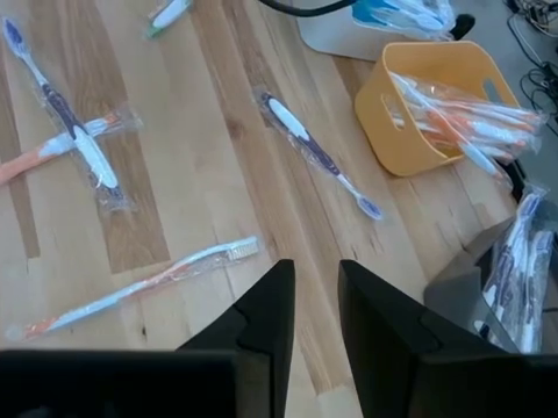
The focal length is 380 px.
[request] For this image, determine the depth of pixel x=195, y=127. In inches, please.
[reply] 14.5 inches
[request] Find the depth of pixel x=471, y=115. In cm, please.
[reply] 44.6 centimetres
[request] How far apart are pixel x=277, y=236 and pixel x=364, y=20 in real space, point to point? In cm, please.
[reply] 30.0 centimetres
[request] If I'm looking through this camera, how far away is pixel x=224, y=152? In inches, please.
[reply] 14.6 inches
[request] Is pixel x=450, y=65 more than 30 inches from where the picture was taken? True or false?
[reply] false
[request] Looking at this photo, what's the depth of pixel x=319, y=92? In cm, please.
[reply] 45.5 centimetres
